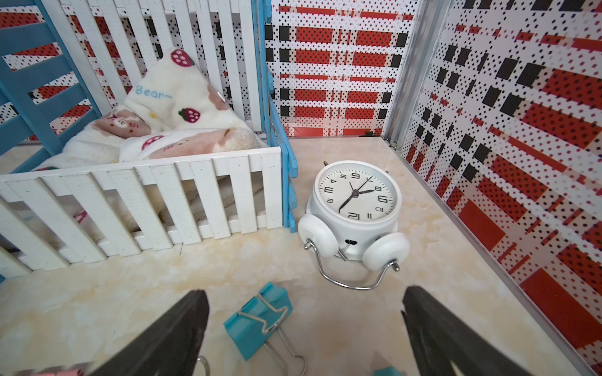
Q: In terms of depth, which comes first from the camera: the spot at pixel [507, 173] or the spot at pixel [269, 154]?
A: spot at pixel [269, 154]
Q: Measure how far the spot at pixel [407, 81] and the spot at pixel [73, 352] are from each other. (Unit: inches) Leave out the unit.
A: 23.3
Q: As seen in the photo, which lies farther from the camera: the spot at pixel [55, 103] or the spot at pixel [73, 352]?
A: spot at pixel [55, 103]
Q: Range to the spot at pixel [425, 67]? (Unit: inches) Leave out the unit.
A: 16.6
